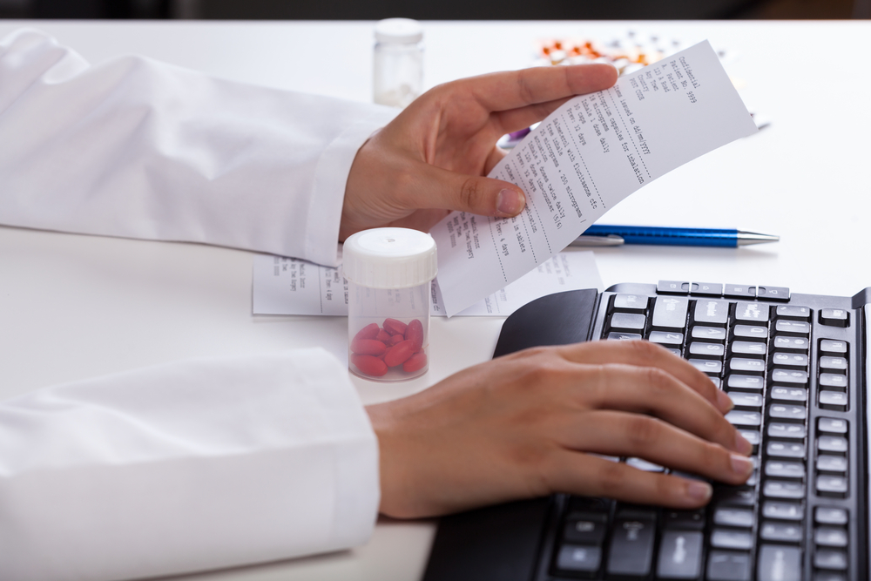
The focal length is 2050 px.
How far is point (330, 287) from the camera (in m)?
1.035
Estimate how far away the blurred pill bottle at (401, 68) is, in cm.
127.0
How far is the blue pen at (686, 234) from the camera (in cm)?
108.5
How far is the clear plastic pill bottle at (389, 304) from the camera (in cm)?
95.6
